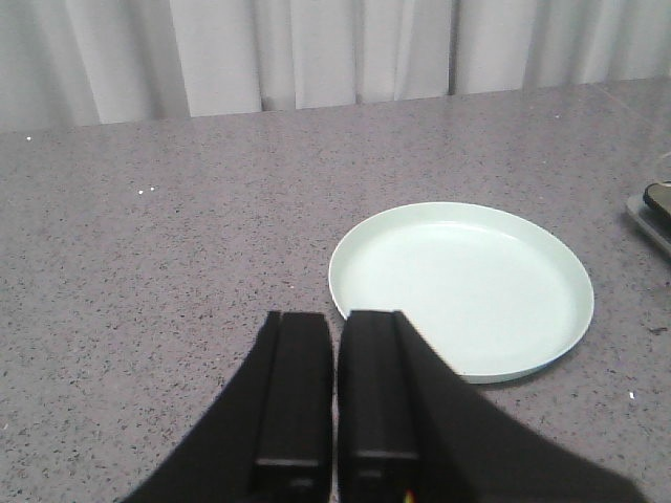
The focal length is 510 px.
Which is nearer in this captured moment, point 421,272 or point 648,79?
point 421,272

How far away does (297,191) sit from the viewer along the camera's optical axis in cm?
51.5

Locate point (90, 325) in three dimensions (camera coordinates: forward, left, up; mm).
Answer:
(374, 177, -70)

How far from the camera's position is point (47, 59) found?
0.647 metres

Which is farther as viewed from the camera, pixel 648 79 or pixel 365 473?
pixel 648 79

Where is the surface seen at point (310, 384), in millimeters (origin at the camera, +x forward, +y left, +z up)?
(88, 4, -27)

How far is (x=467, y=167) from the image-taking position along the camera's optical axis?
0.540 metres

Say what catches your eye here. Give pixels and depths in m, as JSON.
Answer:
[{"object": "plate", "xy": [462, 287], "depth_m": 0.386}]

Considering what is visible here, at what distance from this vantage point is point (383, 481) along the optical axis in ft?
0.251

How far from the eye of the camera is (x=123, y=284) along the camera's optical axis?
409 mm

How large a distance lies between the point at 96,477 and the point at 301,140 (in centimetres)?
41.3

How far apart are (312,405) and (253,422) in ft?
0.036

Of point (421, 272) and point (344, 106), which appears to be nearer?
point (421, 272)

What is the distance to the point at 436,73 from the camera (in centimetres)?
68.7

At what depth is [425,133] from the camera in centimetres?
60.9

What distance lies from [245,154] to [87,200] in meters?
0.170

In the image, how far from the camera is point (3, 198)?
52.6 cm

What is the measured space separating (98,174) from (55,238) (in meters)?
0.115
